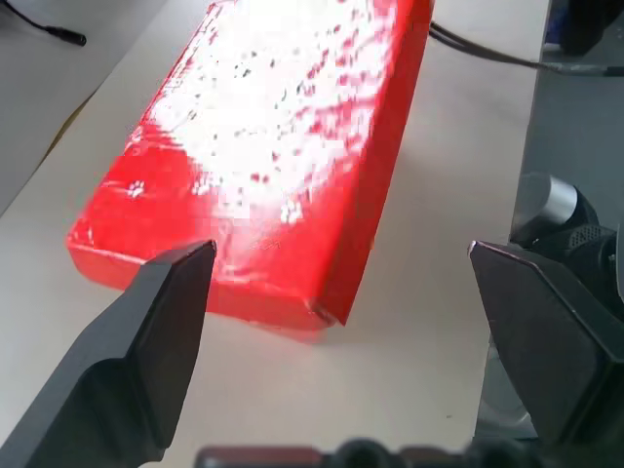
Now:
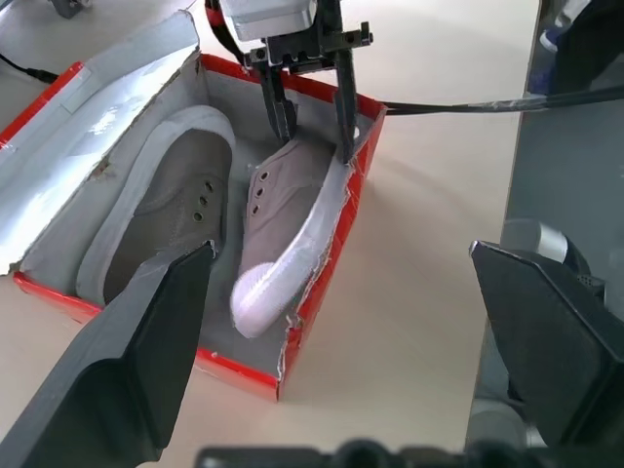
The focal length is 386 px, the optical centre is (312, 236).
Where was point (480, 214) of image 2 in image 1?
[500, 170]
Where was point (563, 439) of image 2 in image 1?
on the gripper
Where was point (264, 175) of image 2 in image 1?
moved
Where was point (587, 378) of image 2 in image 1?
on the gripper
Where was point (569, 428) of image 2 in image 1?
on the gripper
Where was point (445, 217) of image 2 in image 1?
[466, 174]
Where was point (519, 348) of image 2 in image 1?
on the gripper
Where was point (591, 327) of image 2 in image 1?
on the gripper
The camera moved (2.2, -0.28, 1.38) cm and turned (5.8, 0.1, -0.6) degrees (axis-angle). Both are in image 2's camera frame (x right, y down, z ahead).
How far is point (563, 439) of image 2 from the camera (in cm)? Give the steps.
Match in image 1: it moves with the camera, so can't triangulate
Depth ≈ 6.7 cm
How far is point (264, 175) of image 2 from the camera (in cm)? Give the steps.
Match in image 1: it moved, so can't triangulate
Depth ≈ 26.4 cm
